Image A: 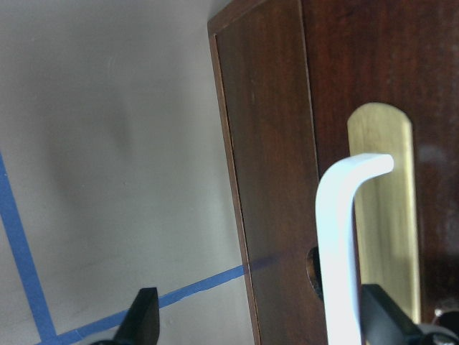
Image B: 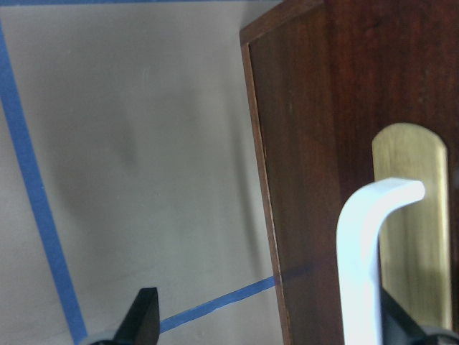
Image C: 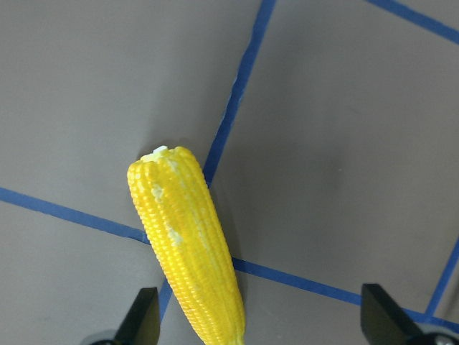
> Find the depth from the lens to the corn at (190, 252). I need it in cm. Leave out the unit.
24.0
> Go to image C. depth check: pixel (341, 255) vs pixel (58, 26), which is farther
pixel (341, 255)
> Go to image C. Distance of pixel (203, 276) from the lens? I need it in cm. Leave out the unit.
24.5
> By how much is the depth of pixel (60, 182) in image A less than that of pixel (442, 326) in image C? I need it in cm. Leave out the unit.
9.3
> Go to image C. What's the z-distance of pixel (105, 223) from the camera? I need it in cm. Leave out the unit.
26.4
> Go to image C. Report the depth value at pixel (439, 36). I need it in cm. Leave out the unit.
27.1
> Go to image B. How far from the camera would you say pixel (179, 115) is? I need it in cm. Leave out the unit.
24.7
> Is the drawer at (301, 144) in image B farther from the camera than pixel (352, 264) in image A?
Yes
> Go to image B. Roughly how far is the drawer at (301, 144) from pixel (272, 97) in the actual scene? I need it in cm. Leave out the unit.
4.3
